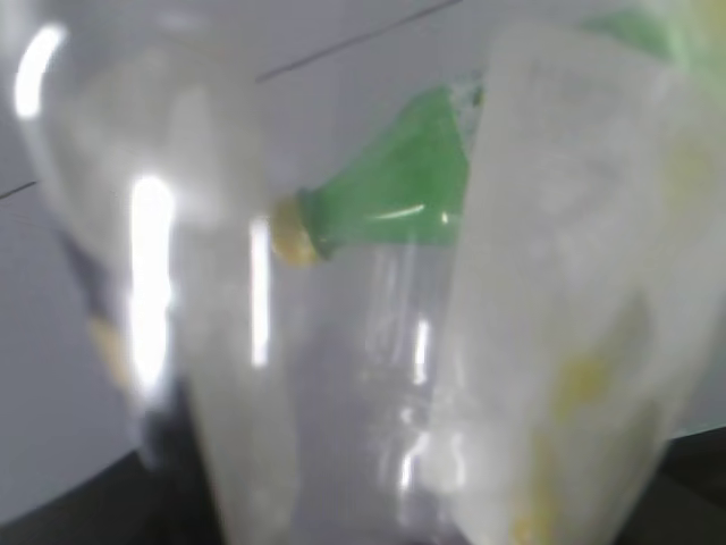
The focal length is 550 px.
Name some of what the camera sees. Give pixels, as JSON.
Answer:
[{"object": "blurred clear bottle", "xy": [374, 376]}, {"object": "green soda bottle", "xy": [386, 199]}]

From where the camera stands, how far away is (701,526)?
0.211 ft

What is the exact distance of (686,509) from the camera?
69 millimetres

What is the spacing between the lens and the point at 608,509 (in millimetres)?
70
